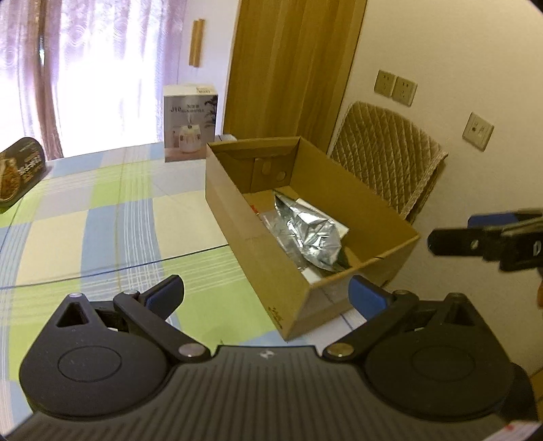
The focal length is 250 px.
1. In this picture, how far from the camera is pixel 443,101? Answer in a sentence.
The distance between the lens and pixel 443,101 is 58.3 cm.
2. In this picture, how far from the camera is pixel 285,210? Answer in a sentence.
The distance between the lens and pixel 285,210 is 40.0 cm.
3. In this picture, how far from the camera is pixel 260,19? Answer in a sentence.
The distance between the lens and pixel 260,19 is 58.1 cm.
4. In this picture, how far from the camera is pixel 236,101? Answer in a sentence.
The distance between the lens and pixel 236,101 is 73.7 cm.
